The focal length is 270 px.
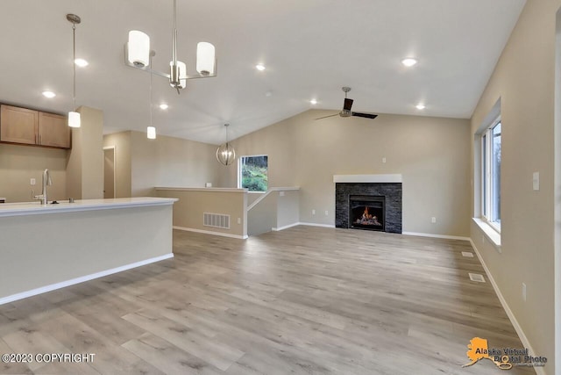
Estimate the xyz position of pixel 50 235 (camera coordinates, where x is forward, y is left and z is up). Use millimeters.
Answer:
(2938, 2530, -530)

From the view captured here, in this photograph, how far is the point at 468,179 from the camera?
17.9 feet

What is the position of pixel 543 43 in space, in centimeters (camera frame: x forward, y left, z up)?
(165, -163, 89)

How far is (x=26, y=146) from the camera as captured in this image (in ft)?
16.0

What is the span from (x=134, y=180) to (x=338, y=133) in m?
5.33

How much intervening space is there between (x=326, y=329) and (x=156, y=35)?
11.8 ft

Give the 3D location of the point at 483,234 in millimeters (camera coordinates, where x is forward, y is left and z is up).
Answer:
(3746, -2845, -664)

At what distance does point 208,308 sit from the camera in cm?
250

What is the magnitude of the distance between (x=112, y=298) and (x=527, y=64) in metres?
4.14

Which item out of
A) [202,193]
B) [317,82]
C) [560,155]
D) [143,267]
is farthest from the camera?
[202,193]

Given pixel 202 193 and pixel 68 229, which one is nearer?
pixel 68 229

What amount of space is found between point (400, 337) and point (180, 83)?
2688mm

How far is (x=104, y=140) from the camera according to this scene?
7.23 meters

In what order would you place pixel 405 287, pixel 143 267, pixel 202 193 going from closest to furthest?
pixel 405 287 → pixel 143 267 → pixel 202 193

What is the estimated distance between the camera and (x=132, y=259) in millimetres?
3703

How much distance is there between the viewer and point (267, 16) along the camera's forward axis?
105 inches

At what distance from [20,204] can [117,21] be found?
2.41 m

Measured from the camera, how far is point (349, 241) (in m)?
5.32

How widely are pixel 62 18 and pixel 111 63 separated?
91cm

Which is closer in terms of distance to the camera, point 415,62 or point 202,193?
point 415,62

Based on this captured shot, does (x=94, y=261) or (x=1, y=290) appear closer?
(x=1, y=290)

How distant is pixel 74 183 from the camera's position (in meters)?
5.08

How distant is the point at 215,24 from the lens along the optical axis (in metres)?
2.91
